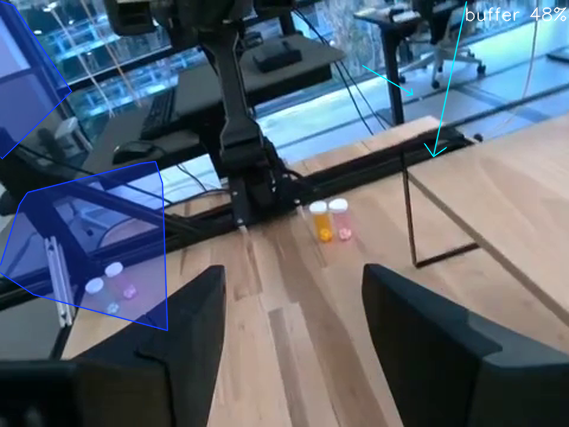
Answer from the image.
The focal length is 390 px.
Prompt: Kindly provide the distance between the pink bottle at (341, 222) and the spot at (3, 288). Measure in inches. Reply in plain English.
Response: 26 inches

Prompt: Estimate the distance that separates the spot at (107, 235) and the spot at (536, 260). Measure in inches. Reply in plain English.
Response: Estimated: 29 inches.

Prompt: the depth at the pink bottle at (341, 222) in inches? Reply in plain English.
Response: About 23 inches.

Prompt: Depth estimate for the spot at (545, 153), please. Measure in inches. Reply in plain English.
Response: About 15 inches from the camera.

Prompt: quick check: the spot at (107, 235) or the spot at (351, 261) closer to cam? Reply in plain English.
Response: The nearer one is the spot at (351, 261).

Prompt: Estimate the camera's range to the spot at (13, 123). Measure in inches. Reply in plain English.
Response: Close to 88 inches.

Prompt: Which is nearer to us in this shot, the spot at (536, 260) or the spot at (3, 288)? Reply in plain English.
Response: the spot at (536, 260)

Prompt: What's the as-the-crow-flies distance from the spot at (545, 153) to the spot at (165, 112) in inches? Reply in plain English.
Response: It comes to 41 inches.

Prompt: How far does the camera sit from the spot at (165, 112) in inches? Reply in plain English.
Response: It's 46 inches away.

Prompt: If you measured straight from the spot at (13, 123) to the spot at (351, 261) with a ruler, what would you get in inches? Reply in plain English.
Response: Just about 99 inches.

